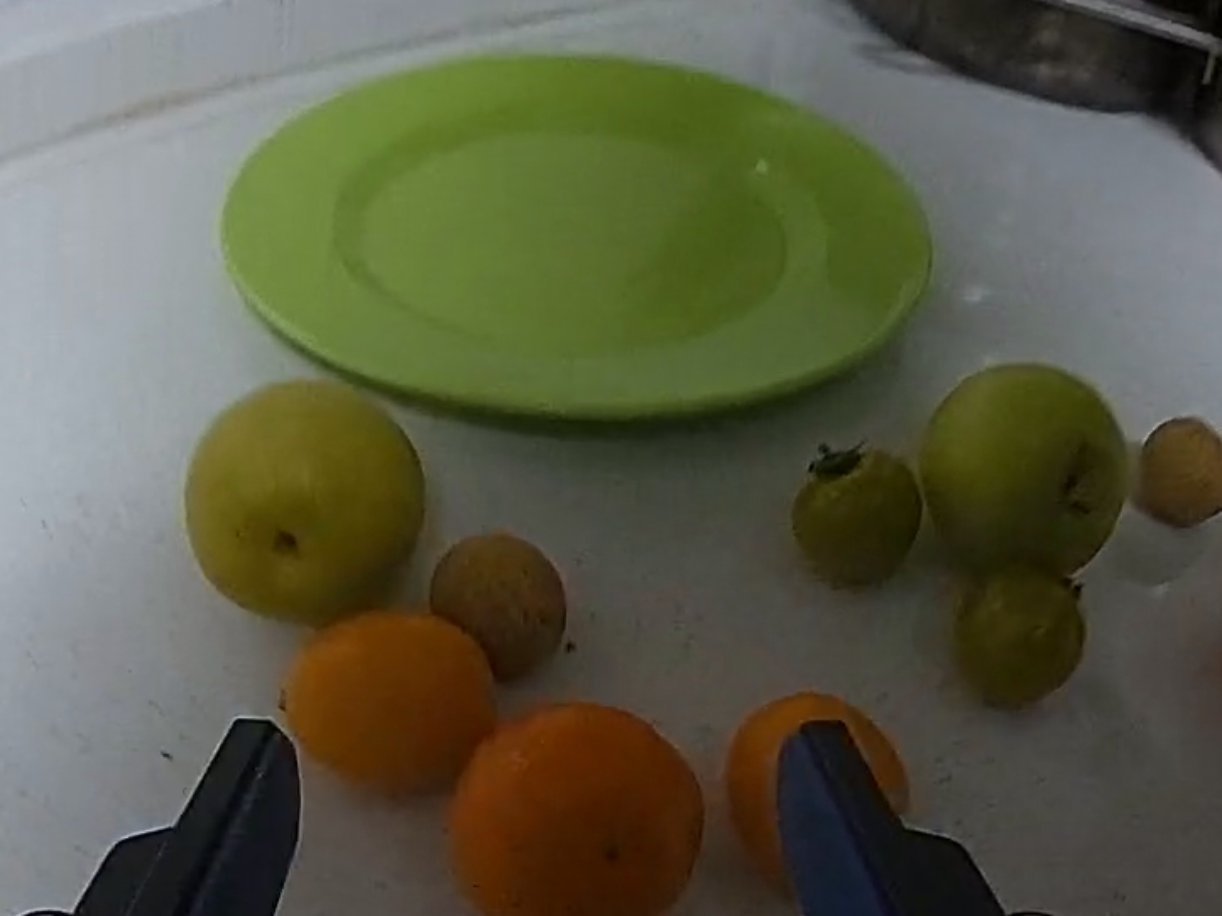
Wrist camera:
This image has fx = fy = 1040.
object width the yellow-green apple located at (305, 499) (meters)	0.048
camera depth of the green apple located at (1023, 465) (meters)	0.201
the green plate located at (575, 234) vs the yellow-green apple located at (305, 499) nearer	yellow-green apple
